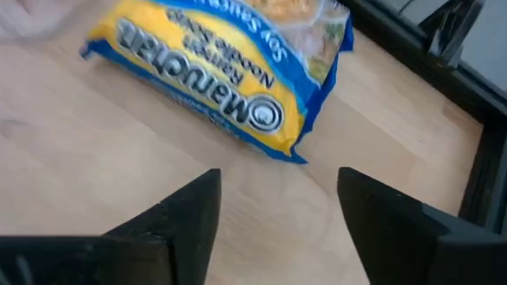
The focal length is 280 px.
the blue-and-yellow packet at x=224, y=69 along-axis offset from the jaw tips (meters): 0.05
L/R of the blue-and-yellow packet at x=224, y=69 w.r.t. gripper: left
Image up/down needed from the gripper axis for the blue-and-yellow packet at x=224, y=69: up
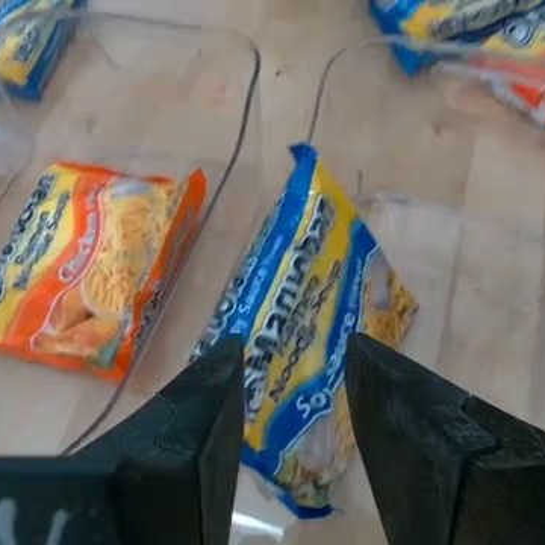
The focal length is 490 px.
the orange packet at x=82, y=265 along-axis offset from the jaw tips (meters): 0.17
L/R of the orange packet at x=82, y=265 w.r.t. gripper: left
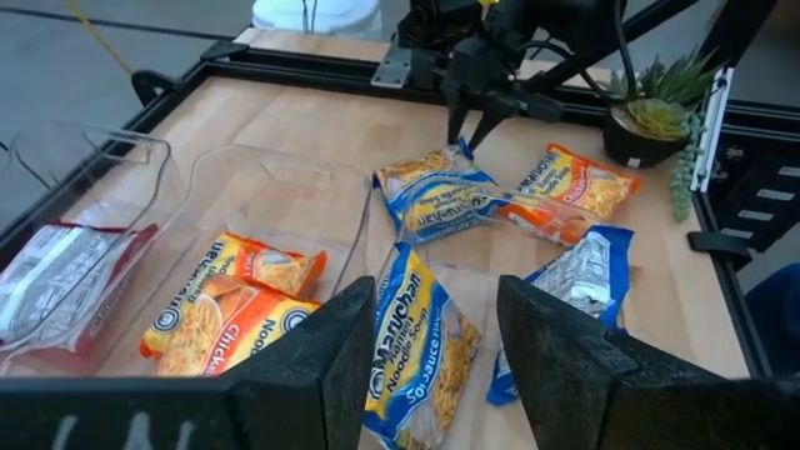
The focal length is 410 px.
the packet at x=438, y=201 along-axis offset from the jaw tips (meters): 0.27
